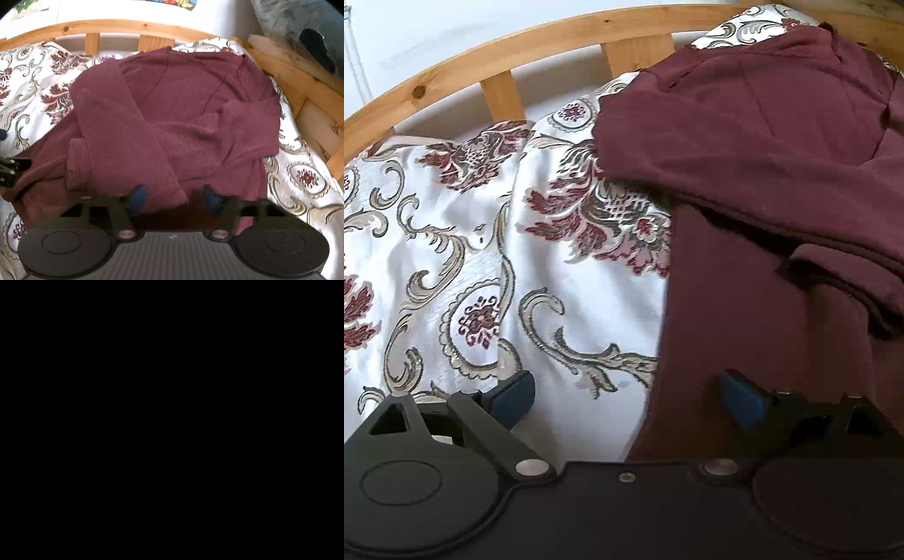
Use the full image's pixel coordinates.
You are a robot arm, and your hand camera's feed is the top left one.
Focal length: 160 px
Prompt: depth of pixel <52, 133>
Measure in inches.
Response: 8.8

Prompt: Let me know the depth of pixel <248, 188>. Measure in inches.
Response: 6.7

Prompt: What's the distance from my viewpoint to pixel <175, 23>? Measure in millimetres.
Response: 459

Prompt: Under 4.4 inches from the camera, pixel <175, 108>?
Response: no

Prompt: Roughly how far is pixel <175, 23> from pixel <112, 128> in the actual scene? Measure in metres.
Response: 0.512

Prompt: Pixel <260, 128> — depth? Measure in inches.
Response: 9.6

